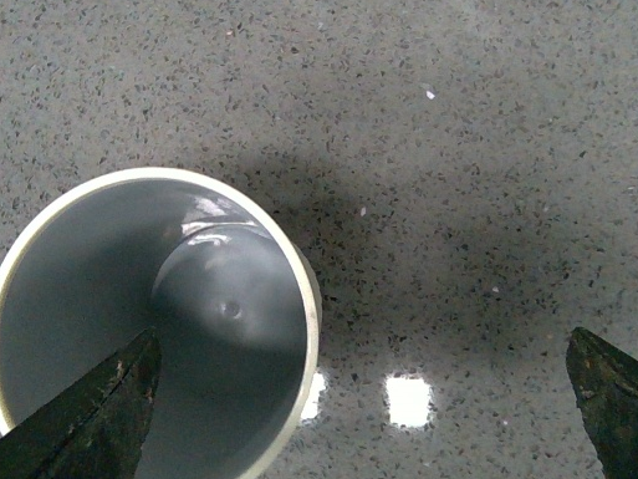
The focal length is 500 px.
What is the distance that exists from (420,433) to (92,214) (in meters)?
0.151

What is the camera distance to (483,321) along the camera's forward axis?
204mm

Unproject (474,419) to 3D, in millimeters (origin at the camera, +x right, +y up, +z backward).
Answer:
(63, -73, -201)

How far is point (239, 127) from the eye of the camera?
0.702 ft

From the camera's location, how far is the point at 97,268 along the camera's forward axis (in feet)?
0.502

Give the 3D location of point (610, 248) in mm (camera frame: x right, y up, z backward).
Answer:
(119, -4, -203)

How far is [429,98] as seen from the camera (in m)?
0.211

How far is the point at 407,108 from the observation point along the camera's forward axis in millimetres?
211

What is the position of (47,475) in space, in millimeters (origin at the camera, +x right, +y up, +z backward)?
(-36, -31, -65)

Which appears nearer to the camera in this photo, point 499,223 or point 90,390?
point 90,390

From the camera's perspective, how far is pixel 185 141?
21.5 cm

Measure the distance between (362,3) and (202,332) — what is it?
6.26 inches

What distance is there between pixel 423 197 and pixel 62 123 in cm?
16.2

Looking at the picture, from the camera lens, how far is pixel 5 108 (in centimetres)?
22.0

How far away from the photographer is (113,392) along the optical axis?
8.0 cm

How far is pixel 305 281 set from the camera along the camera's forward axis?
0.376 ft

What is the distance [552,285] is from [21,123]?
0.241 meters

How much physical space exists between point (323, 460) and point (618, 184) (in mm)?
167

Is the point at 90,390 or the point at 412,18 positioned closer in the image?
the point at 90,390

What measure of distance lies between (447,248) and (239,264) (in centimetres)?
8.7
